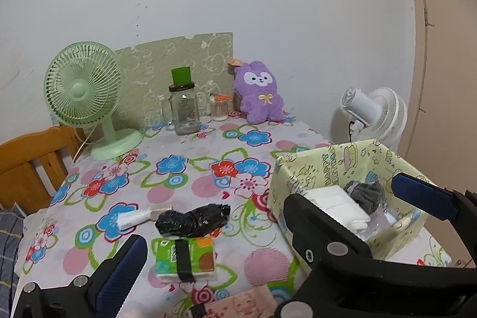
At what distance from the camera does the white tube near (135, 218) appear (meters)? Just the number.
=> 0.301
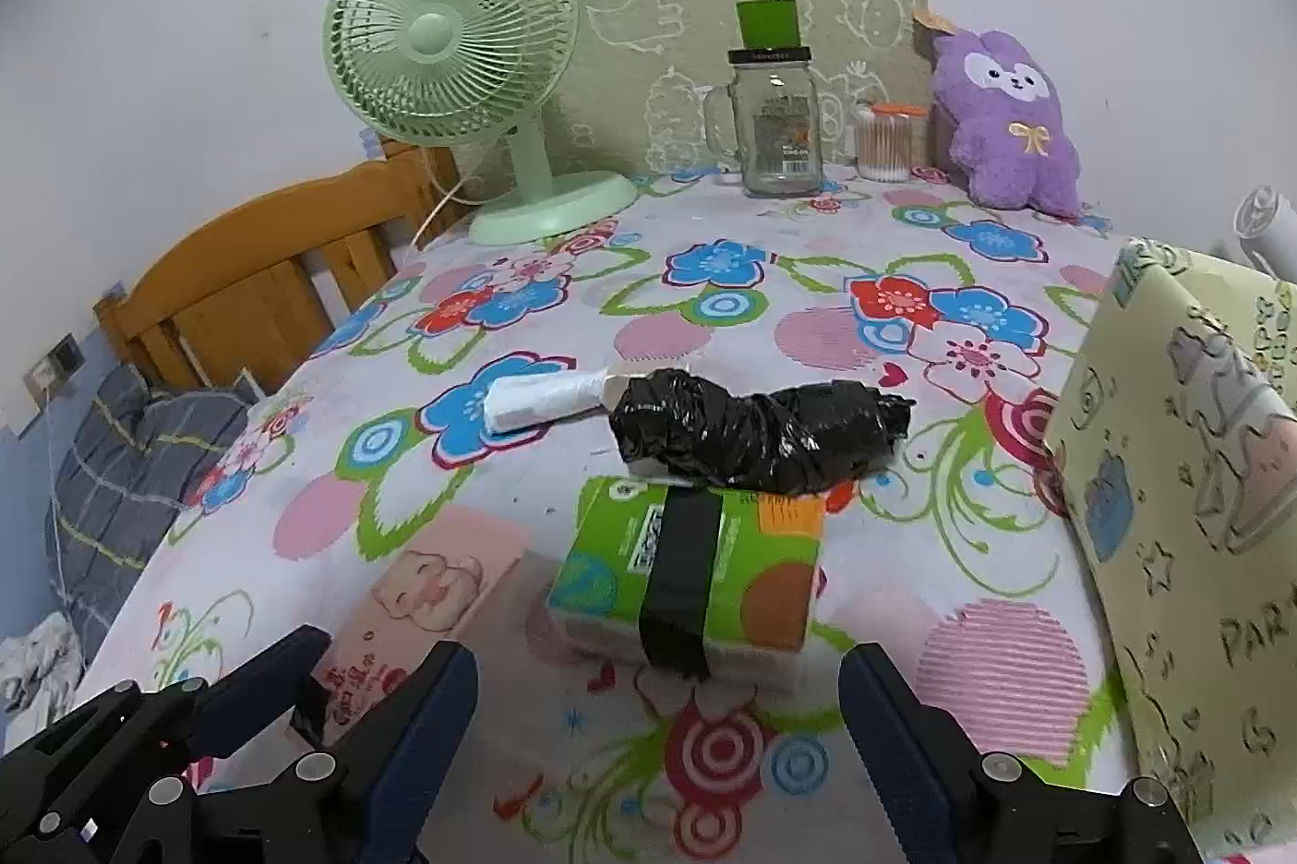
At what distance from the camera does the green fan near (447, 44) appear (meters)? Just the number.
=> 0.295
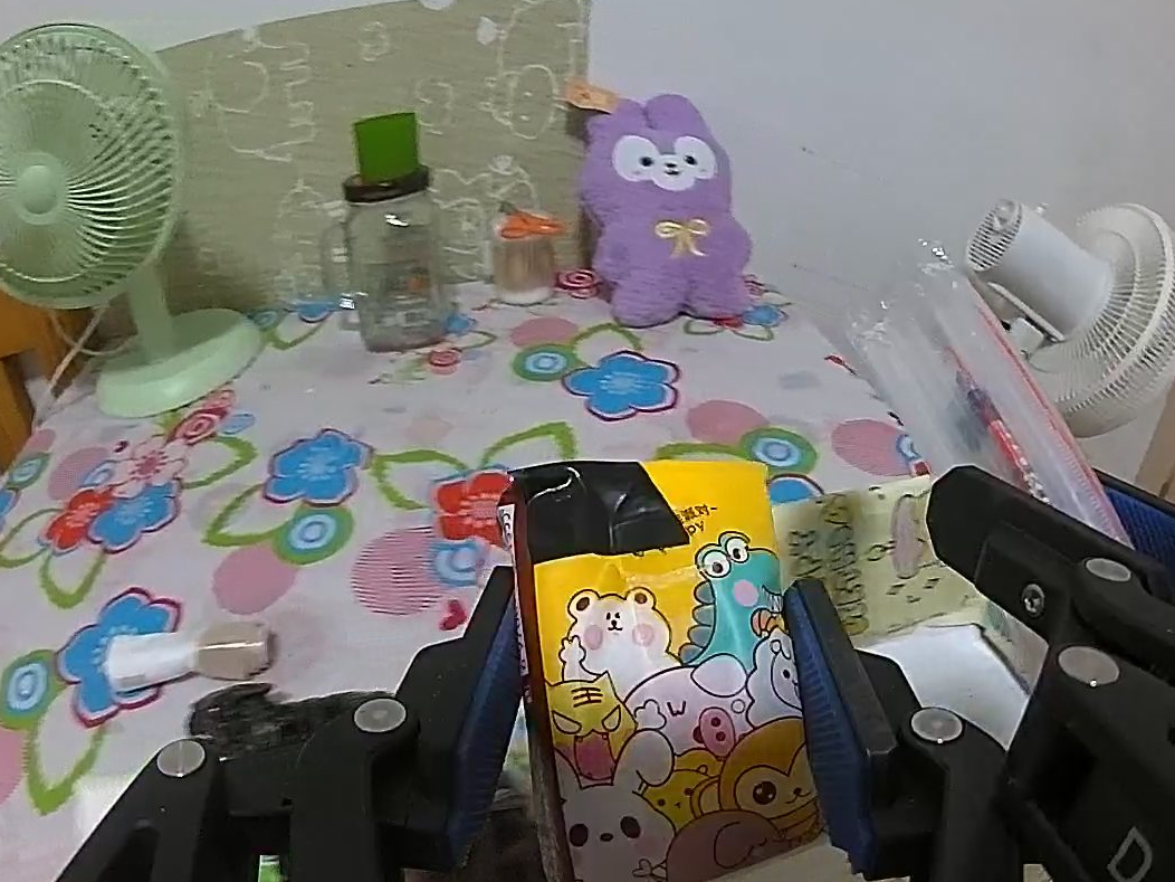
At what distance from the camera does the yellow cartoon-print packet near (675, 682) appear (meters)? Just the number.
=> 0.098
